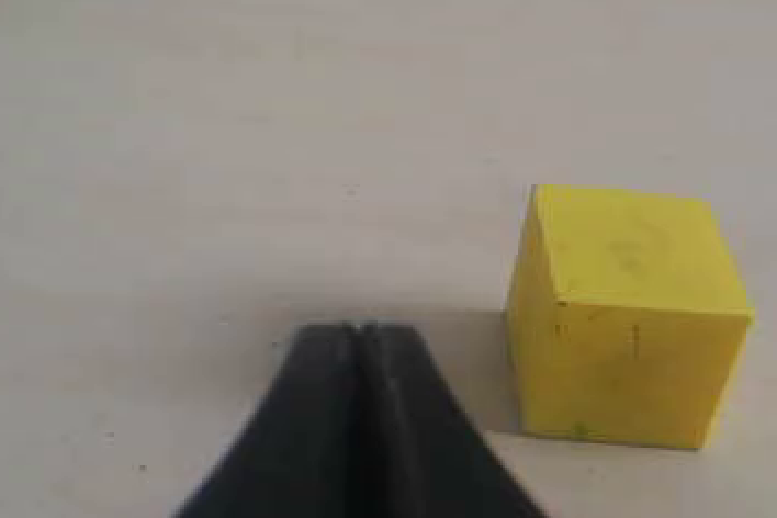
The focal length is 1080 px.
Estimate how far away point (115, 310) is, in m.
0.387
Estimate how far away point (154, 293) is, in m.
0.396
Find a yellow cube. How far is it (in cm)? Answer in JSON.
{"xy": [628, 314], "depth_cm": 32.7}
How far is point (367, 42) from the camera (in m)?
0.566
